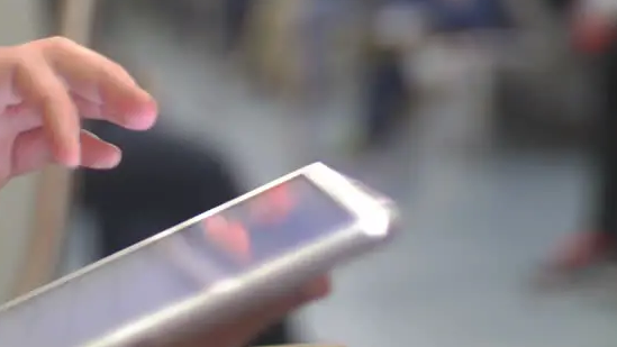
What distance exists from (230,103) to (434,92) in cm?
89

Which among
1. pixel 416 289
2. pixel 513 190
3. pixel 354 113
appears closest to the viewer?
pixel 416 289

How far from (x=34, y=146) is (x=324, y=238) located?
0.22 meters

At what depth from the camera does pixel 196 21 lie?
4024 mm

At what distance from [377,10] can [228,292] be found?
2.91 metres

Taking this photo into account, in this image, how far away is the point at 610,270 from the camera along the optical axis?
197 centimetres

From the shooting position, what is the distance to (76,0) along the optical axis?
0.98m

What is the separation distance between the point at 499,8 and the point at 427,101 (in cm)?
43

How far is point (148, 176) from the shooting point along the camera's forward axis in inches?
40.9

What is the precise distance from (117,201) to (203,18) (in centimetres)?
298

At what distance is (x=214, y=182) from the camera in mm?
1047

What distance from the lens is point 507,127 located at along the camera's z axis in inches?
127

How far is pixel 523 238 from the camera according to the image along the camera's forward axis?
228 cm

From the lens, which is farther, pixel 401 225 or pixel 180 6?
pixel 180 6

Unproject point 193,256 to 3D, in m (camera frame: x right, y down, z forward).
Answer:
(-0.04, 0.03, 0.34)

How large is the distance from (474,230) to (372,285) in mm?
479

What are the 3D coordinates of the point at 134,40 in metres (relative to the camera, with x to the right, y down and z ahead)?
(-0.42, -0.32, 2.43)

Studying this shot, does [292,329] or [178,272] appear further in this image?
[292,329]

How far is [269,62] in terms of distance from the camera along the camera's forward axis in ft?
11.0

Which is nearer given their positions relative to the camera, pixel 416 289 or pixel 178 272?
pixel 178 272

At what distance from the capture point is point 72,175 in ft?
3.34

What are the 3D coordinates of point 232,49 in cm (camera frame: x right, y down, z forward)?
(-28, -45, 370)

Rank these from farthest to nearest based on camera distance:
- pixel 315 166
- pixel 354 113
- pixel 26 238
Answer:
1. pixel 354 113
2. pixel 26 238
3. pixel 315 166
